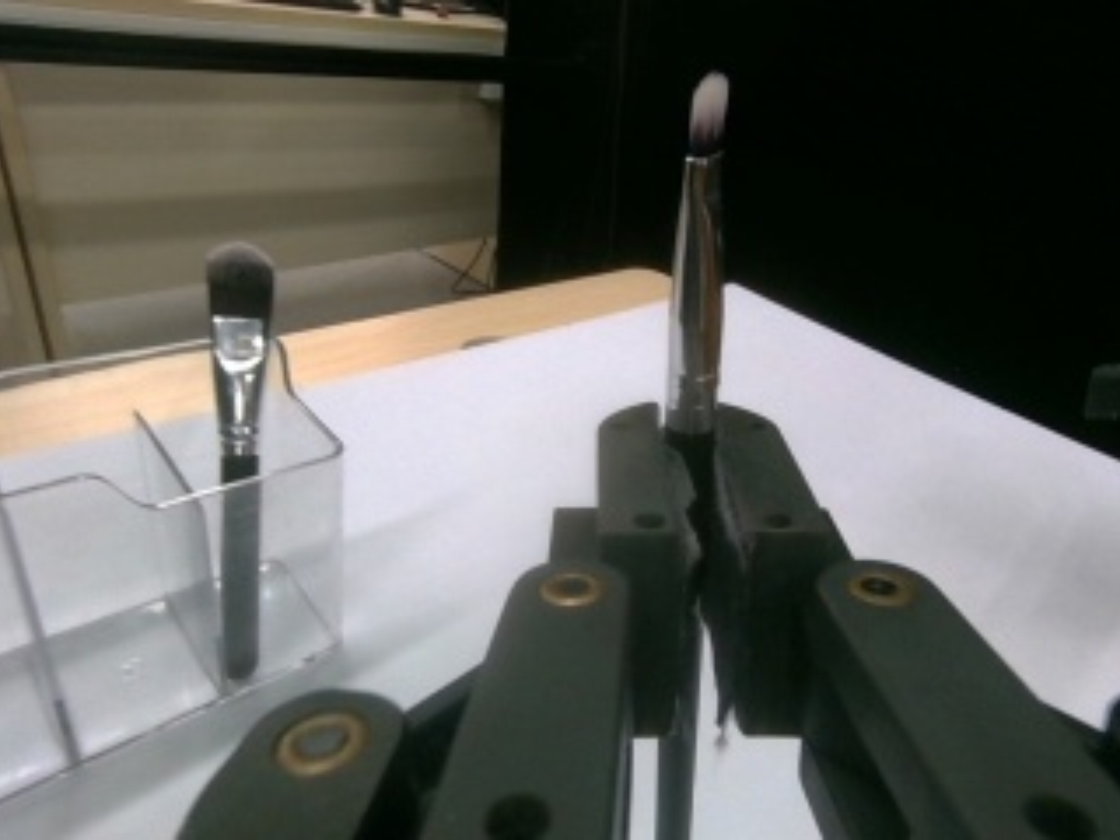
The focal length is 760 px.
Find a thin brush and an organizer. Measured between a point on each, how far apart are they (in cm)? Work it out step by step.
Thin brush: at (239, 271), depth ≈ 24.2 cm
Organizer: at (43, 491), depth ≈ 17.6 cm
Difference in the image plane ≈ 6.6 cm
Depth difference = 24.2 − 17.6 = 6.6 cm
Total distance = √(difference in the image plane² + depth difference²) = √(6.6² + 6.6²) = 9.3 cm
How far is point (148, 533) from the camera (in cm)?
19.9
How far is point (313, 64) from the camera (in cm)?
102.8
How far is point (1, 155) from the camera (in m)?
1.143
